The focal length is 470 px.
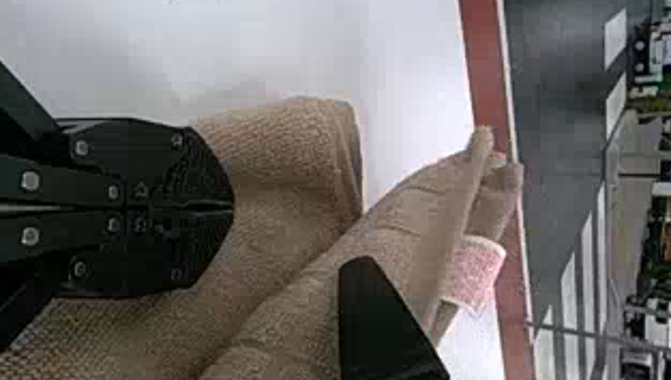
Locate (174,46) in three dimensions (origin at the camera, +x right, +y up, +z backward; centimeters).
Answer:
(-8.0, 7.2, -24.3)

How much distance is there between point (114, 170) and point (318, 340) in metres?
0.095

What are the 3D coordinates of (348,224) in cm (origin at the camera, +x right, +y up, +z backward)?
(0.7, -1.8, -24.7)

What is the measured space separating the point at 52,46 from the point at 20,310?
117 mm

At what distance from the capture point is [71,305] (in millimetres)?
184

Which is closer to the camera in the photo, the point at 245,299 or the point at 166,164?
the point at 166,164

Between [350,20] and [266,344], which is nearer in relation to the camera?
[266,344]

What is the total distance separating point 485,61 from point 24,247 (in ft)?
8.400

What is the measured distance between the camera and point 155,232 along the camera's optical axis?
7.00 inches

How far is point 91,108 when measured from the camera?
0.705ft

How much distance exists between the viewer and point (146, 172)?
0.175 m

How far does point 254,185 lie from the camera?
0.770 feet

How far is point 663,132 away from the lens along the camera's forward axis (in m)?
6.695

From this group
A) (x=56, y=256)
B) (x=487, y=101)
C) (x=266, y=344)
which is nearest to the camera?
(x=56, y=256)

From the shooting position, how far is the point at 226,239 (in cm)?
23.2

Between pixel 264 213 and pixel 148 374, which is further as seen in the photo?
pixel 264 213

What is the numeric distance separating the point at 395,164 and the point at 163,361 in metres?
0.255

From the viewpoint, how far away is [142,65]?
23.1 cm

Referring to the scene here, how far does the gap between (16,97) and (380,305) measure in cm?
13.2

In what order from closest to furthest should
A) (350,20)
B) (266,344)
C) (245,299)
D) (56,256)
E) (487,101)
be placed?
(56,256) < (266,344) < (245,299) < (350,20) < (487,101)

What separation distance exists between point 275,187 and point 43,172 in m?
0.113

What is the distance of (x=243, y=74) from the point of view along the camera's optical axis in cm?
27.4

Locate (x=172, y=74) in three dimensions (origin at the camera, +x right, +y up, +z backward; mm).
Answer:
(-81, 58, -242)
